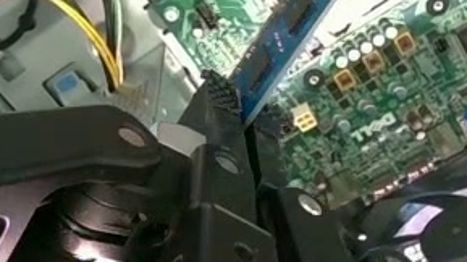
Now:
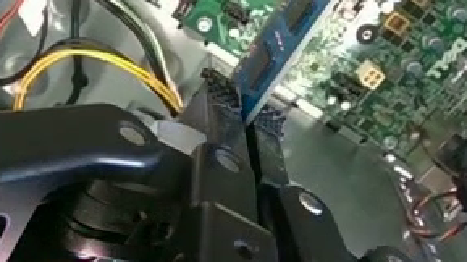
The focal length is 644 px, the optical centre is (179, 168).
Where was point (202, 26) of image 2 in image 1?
[169, 15]
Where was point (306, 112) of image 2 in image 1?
hidden
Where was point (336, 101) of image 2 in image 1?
hidden
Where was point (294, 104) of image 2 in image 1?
hidden
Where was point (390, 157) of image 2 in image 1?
hidden
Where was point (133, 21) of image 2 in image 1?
out of view
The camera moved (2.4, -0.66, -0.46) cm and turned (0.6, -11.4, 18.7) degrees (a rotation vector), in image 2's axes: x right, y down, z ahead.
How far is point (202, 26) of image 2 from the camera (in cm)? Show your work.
In image 1: (169, 15)
Lens distortion: small
With the camera's turn undone = (169, 15) rotated by (-0.6, 11.4, -18.7) degrees = (248, 11)
Disparity in x = 248 - 202 = 46 px
Pixels from centre = 248 - 179 = 69 px
Depth = (focal length · move right - pixels from centre · move ahead) / disparity = (644 · 2.4 - 69 · (-0.46)) / 46 = (1545.6 - (-31.74)) / 46 = 1577.34 / 46 = 34.3 cm
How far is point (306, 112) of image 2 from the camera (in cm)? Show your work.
In image 1: hidden, so can't triangulate
Estimated depth ≈ 37.1 cm
